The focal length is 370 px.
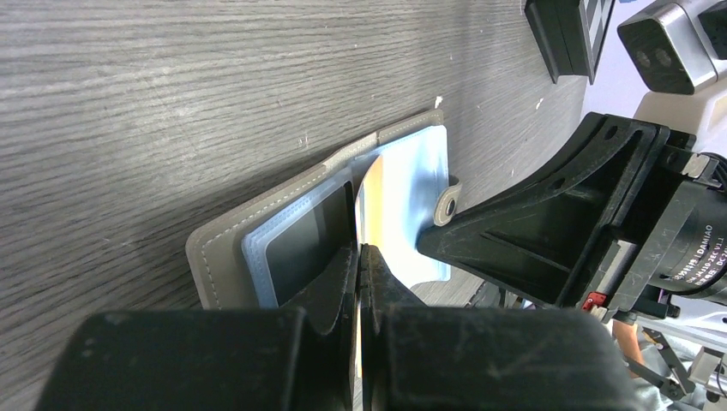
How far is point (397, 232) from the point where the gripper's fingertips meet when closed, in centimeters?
5.4

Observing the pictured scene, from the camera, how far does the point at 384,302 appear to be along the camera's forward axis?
0.284 ft

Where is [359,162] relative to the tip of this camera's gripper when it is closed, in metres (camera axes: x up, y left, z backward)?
(0.038, -0.001, -0.014)

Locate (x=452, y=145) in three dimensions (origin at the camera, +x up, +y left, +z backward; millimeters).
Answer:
(40, -58, -242)

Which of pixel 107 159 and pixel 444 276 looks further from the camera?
pixel 444 276

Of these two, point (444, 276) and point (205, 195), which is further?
point (444, 276)

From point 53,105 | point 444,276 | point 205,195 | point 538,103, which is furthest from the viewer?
point 538,103

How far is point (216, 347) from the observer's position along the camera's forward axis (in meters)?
0.032

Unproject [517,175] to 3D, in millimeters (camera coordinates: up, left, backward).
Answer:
(32, -159, -382)

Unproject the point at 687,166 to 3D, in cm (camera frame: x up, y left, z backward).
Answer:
(1.7, -13.6, -15.4)

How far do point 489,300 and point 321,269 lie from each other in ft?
0.974

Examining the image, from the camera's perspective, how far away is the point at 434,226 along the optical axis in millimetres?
214

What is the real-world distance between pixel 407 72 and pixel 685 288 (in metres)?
0.174

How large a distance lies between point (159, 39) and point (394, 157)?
0.368 feet

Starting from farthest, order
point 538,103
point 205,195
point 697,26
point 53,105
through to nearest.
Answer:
point 538,103 → point 697,26 → point 205,195 → point 53,105

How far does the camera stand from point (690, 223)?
16.8 cm

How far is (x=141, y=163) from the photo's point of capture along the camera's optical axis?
0.313 feet

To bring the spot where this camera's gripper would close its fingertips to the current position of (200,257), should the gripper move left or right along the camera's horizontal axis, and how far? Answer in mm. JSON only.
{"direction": "left", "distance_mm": 45}

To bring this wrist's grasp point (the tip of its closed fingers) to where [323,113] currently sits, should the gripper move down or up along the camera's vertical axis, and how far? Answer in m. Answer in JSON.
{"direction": "up", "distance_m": 0.054}

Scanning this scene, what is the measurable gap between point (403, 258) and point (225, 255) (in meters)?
0.114

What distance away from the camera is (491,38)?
257 millimetres

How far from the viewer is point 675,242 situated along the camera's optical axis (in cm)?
17.0

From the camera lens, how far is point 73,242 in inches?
3.43

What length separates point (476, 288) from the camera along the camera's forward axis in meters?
0.354

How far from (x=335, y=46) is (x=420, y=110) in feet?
0.240

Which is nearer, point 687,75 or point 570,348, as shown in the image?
point 570,348

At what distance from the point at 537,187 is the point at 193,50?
0.170 m
